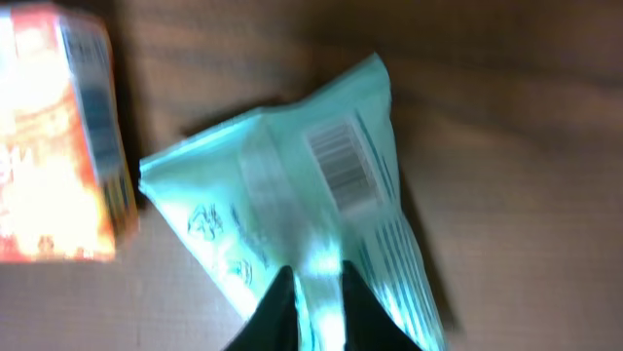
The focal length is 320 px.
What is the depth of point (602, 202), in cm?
11.3
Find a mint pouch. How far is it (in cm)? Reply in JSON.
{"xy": [274, 191], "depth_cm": 10.3}
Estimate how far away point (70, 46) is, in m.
0.086
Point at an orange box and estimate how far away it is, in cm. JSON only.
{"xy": [68, 206], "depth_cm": 9.3}
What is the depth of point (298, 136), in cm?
10.2
